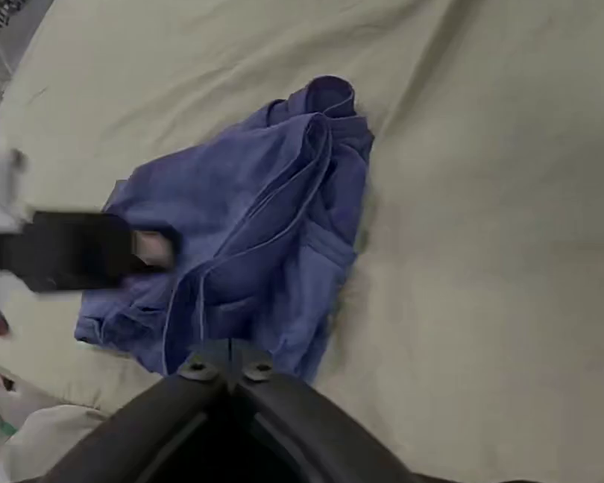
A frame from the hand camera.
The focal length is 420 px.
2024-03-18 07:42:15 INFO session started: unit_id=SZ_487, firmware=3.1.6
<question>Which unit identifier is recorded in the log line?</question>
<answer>SZ_487</answer>
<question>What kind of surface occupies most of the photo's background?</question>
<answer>A pale, wrinkled fabric sheet</answer>
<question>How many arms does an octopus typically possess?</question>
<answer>An octopus typically possesses eight arms.</answer>
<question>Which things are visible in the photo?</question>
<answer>The photo shows a folded blue-purple cloth, a pale sheet, a blurred black object at the left, and dark gripper jaws at the bottom edge.</answer>
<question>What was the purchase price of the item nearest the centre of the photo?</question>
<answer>The price cannot be determined from the photo.</answer>
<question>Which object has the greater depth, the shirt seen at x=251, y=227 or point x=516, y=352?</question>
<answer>the shirt seen at x=251, y=227</answer>
